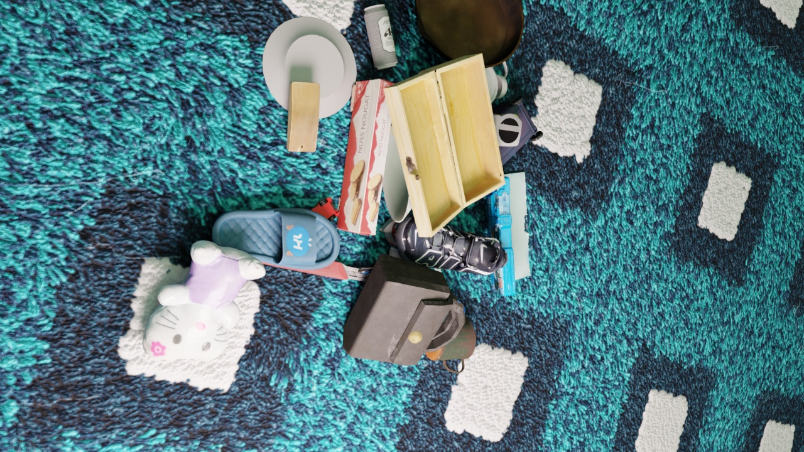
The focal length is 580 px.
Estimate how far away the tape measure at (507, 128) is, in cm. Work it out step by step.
Opposite edges: (508, 113), (508, 147)
True size across the line of sight ≈ 6.4 cm
Size in pixels = 147 − 113 = 34 px
Depth = focal length × true size ÷ size in pixels = 580 × 6.4 ÷ 34 = 109.2 cm
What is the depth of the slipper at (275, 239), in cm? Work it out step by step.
Opposite edges: (212, 228), (339, 244)
True size across the line of sight ≈ 21.3 cm
Size in pixels = √((339 − 212)² + (244 − 228)²) = 128 px
Depth = focal length × true size ÷ size in pixels = 580 × 21.3 ÷ 128 = 96.5 cm
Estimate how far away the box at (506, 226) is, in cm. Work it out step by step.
Opposite edges: (506, 174), (512, 295)
True size across the line of sight ≈ 25.9 cm
Size in pixels = √((512 − 506)² + (295 − 174)²) = 121 px
Depth = focal length × true size ÷ size in pixels = 580 × 25.9 ÷ 121 = 124.1 cm
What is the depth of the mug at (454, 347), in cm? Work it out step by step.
Opposite edges: (428, 358), (471, 322)
True size across the line of sight ≈ 11.2 cm
Size in pixels = √((471 − 428)² + (358 − 322)²) = 56 px
Depth = focal length × true size ÷ size in pixels = 580 × 11.2 ÷ 56 = 116.0 cm
